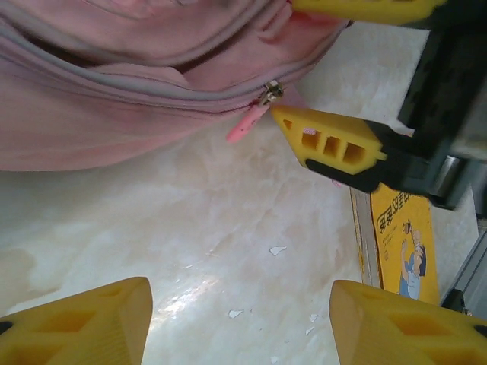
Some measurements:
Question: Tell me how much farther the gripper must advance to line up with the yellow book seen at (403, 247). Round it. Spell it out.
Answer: Eighteen centimetres.

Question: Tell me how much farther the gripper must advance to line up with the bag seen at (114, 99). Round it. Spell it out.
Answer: Six centimetres.

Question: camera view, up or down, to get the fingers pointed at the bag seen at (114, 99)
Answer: Up.

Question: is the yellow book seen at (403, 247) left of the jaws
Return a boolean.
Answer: False

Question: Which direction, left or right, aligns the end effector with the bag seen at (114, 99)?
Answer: Left.

